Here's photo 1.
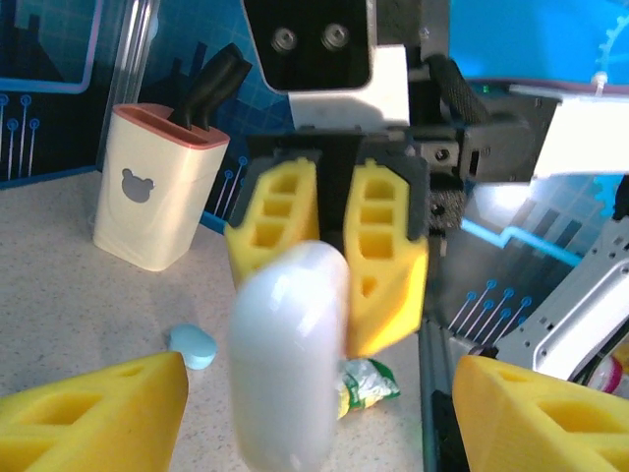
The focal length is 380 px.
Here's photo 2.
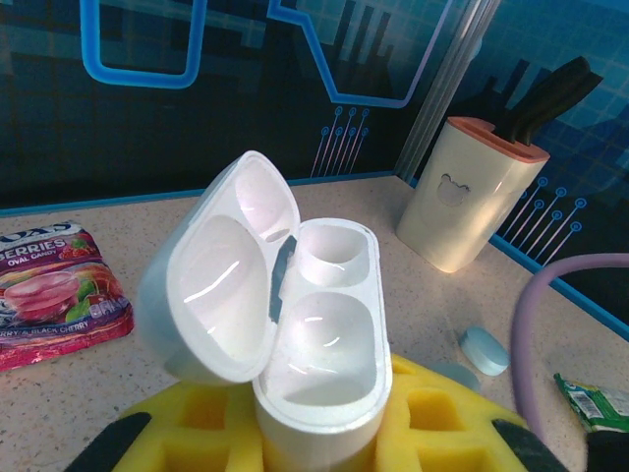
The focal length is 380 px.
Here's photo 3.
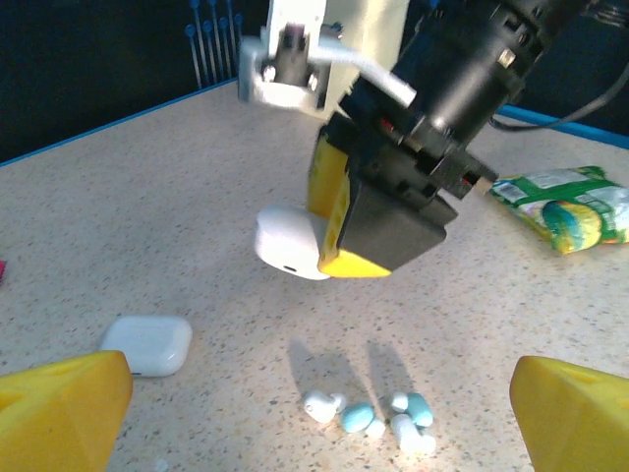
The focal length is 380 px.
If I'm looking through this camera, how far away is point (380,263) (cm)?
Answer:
19.8
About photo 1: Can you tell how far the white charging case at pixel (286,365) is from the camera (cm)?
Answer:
6.6
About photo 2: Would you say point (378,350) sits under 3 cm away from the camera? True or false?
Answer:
false
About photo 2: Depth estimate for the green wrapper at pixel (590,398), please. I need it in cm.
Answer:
43.1
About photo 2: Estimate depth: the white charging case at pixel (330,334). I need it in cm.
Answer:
7.0
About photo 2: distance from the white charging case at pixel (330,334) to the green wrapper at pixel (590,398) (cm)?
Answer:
50.6
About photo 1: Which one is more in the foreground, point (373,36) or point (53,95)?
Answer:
point (373,36)
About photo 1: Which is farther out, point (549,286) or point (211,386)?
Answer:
point (549,286)
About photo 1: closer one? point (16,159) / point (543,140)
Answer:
point (543,140)
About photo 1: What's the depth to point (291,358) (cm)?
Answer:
6.6
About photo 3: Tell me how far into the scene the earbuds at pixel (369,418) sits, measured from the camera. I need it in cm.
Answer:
23.2
